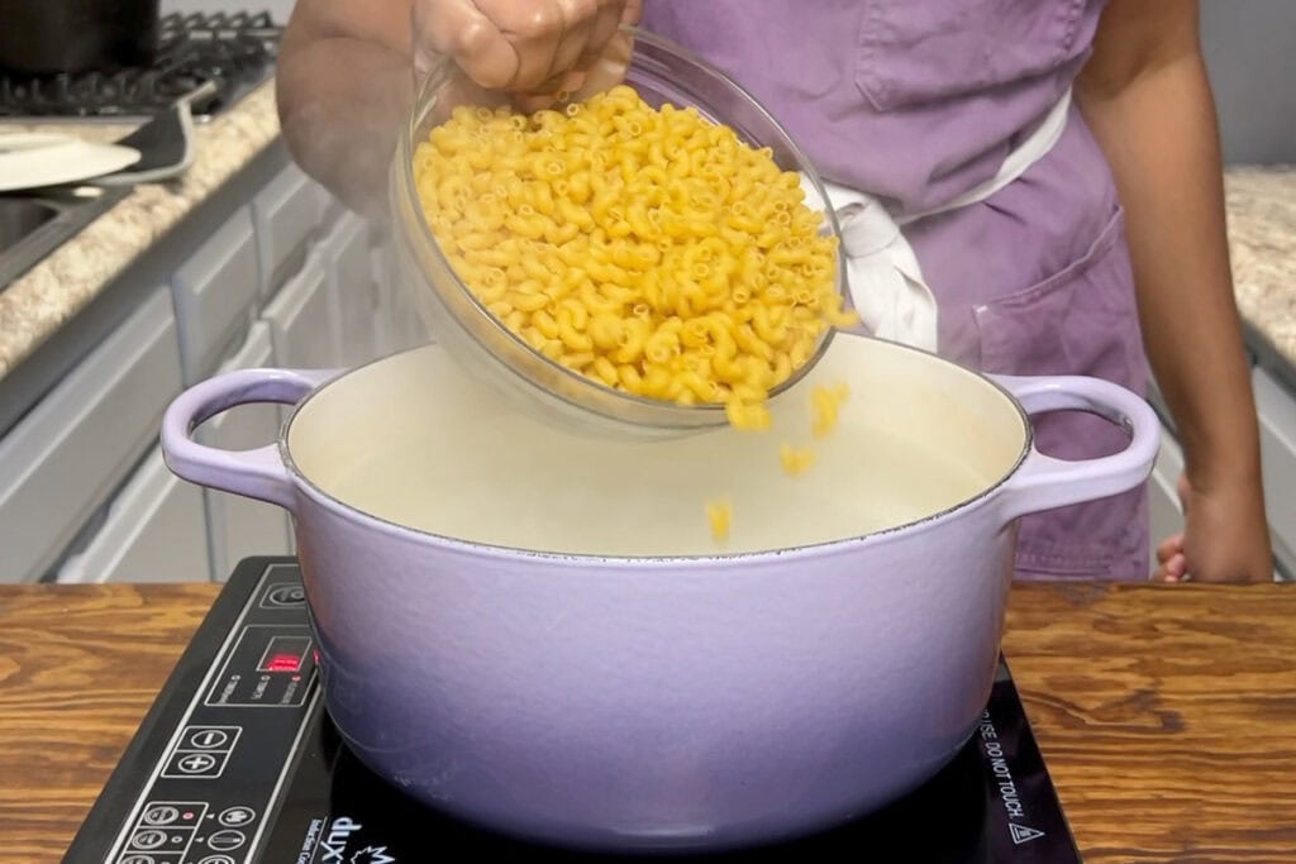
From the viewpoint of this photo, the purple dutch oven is 70.6 centimetres away.
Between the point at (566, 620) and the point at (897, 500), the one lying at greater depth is the point at (897, 500).
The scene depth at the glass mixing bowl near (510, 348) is 83.0 centimetres.
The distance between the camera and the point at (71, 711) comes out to 85.0 centimetres.
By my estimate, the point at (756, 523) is 94.1 centimetres from the camera.
